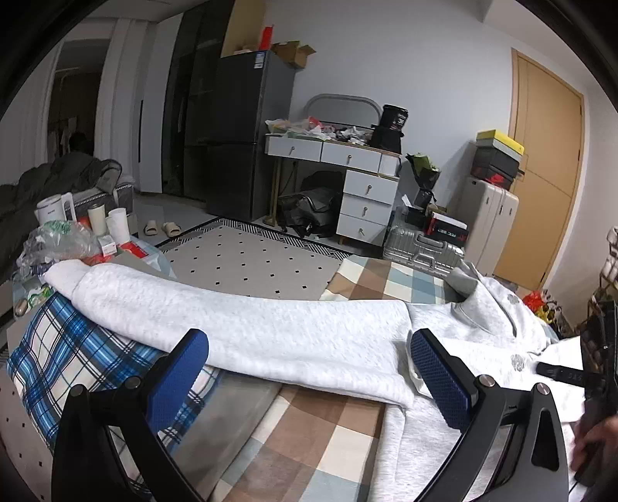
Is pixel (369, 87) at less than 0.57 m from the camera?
nope
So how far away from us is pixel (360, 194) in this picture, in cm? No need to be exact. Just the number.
135
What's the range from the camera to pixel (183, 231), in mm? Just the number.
1436
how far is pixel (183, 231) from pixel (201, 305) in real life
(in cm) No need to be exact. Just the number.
145
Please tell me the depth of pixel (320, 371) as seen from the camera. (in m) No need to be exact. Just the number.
0.19
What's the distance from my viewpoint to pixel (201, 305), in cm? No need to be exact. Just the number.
23
